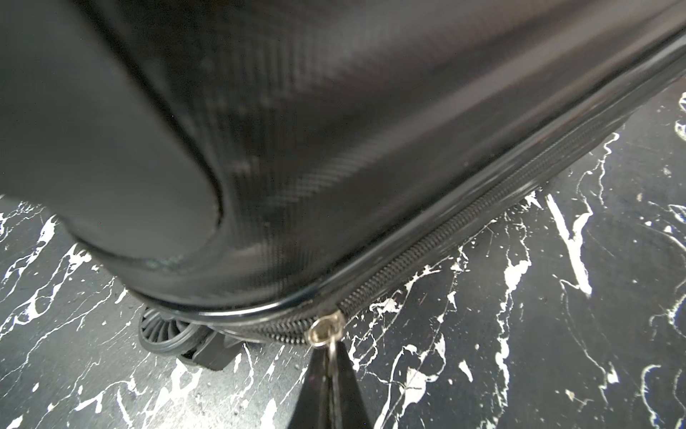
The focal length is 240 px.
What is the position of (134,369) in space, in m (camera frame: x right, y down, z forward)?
(-0.147, 0.105, 0.176)

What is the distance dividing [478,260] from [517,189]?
0.093 metres

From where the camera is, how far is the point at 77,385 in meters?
0.175

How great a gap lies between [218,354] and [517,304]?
21.2 centimetres

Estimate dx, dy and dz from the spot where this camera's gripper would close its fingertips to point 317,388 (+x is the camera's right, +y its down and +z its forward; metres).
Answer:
(-0.005, -0.006, -0.028)

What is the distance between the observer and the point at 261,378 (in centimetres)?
16.6

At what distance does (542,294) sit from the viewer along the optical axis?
0.177m

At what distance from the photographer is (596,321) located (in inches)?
6.52

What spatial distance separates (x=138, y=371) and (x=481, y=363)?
0.243 m

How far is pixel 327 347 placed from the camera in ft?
0.279

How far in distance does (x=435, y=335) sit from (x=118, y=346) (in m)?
0.239

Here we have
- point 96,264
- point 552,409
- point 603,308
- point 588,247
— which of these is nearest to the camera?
point 552,409

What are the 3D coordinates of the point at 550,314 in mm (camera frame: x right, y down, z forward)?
(153, 65, 170)

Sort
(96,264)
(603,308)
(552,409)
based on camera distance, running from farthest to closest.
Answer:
(96,264) → (603,308) → (552,409)

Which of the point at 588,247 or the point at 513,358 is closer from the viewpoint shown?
the point at 513,358

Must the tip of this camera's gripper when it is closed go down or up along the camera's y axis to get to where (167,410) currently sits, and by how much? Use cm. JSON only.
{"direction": "down", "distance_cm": 7.2}

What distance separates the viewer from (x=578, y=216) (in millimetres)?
203

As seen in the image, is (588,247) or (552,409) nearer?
(552,409)

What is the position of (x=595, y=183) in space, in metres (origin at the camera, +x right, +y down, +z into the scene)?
(0.236, -0.028, 0.216)

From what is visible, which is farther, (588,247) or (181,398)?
(588,247)

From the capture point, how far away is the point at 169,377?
17.2 centimetres

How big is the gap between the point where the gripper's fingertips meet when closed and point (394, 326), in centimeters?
9.4

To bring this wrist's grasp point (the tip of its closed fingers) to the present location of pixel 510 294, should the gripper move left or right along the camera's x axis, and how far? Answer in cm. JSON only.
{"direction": "right", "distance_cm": 13.0}

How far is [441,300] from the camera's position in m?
0.180

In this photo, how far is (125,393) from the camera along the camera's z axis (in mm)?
170

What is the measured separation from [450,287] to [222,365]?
17.2 centimetres
